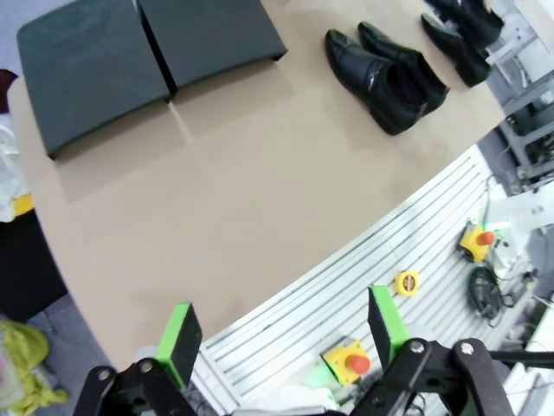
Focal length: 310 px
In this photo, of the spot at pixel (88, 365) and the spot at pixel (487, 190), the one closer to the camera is the spot at pixel (487, 190).
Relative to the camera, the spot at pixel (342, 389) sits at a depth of 598 mm.
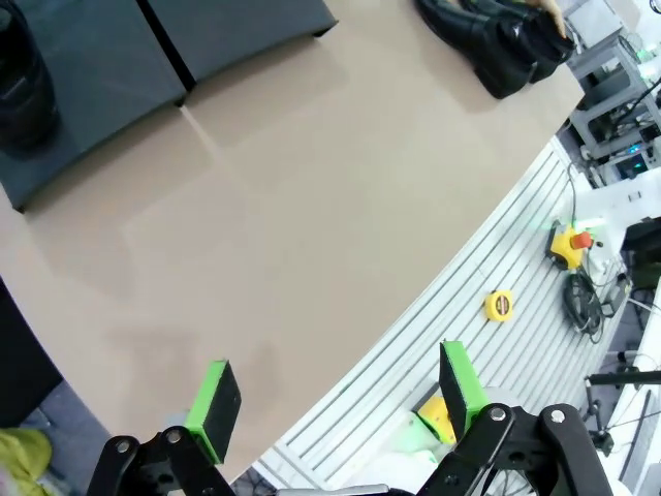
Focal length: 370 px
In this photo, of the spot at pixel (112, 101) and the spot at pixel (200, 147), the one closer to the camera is the spot at pixel (112, 101).
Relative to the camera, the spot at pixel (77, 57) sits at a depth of 280 mm.
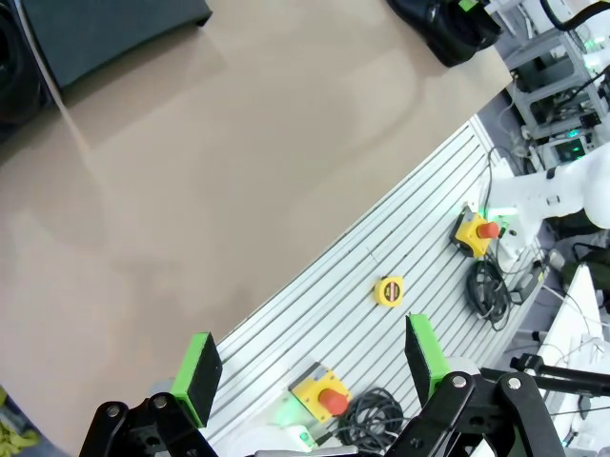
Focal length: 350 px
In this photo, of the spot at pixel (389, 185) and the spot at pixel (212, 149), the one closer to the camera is the spot at pixel (212, 149).
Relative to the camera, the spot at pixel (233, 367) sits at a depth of 550 mm.
